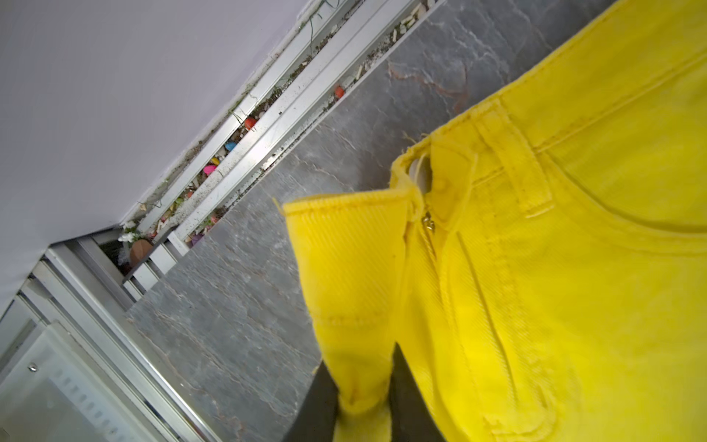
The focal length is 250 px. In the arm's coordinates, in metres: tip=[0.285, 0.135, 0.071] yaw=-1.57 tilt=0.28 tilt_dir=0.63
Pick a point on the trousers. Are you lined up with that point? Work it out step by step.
Trousers: at (528, 275)
Going straight down, the gripper lands at: (368, 292)
Offset right in the image ≈ 0.079 m
Offset up in the image ≈ 0.017 m
Image right, in the arm's axes = (cos(yaw), sin(yaw)) = (cos(-1.57), sin(-1.57)) = (0.001, -1.000)
Image up, in the arm's axes = (-sin(yaw), cos(yaw)) = (1.000, 0.001)
Move = offset right * image right + offset up * image up = 0.079 * (0.001, -1.000) + 0.017 * (1.000, 0.001) = (0.017, -0.079) m
Target = tip + move = (0.285, 0.135) + (0.017, -0.079) = (0.302, 0.056) m
Distance to move = sqrt(0.017^2 + (-0.079)^2) = 0.081 m
Lined up (within 0.02 m)? 0.081 >= 0.02, so no
